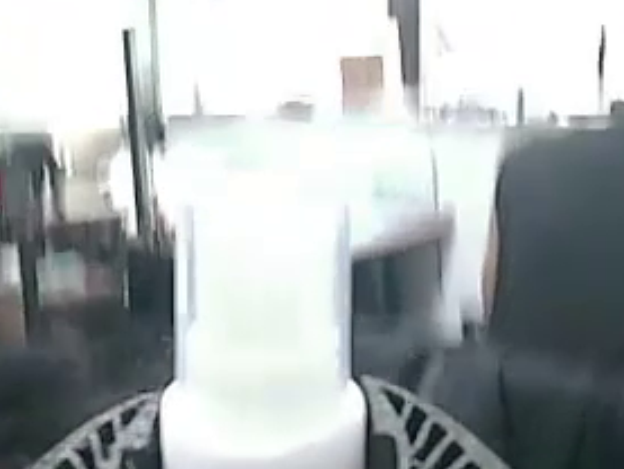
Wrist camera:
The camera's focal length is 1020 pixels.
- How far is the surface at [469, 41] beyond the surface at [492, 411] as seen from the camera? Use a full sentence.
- From the camera, the surface at [469, 41] is more distant than the surface at [492, 411] by 209 centimetres.
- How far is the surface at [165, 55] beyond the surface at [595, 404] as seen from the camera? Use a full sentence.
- From the camera, the surface at [165, 55] is more distant than the surface at [595, 404] by 259 centimetres.
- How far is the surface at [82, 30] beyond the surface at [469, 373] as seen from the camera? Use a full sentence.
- From the camera, the surface at [82, 30] is more distant than the surface at [469, 373] by 258 centimetres.
